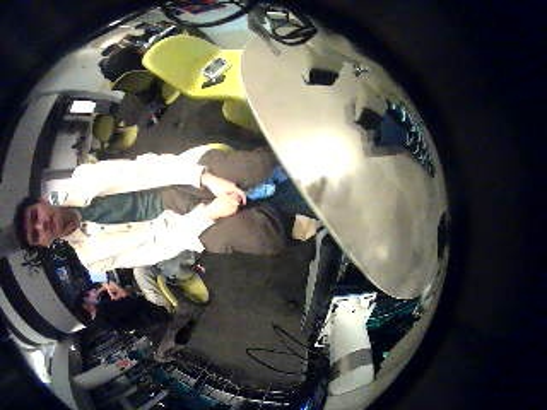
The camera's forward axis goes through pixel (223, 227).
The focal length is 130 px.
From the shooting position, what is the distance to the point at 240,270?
111.3 centimetres

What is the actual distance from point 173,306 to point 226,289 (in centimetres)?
53.7

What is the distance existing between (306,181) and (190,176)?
1.190 ft

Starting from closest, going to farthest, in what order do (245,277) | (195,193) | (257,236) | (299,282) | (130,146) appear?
(257,236), (195,193), (299,282), (245,277), (130,146)

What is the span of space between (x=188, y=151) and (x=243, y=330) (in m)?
1.729

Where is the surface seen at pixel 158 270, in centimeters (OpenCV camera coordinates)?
(-55.8, 37.7, 100.3)

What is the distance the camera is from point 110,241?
0.355 m

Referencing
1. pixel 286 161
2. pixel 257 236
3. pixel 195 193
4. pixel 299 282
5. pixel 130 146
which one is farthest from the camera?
pixel 130 146

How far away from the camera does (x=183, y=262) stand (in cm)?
103.7

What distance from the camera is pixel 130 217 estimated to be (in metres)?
0.432

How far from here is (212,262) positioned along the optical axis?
1233 millimetres

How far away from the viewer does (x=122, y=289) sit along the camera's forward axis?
803mm

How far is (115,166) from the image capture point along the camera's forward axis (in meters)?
0.366

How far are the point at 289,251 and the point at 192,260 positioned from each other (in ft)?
2.614

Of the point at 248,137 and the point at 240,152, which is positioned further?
the point at 248,137

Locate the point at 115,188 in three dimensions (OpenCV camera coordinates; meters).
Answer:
(-0.395, -0.143, 0.372)

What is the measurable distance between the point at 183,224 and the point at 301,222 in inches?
29.27

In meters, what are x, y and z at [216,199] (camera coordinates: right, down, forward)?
(-0.023, -0.100, 0.445)

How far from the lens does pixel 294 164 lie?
0.163 m

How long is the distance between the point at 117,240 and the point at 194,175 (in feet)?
1.174

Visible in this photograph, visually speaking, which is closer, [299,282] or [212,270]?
[299,282]

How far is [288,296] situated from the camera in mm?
936

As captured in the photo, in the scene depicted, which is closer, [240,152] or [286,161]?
[286,161]
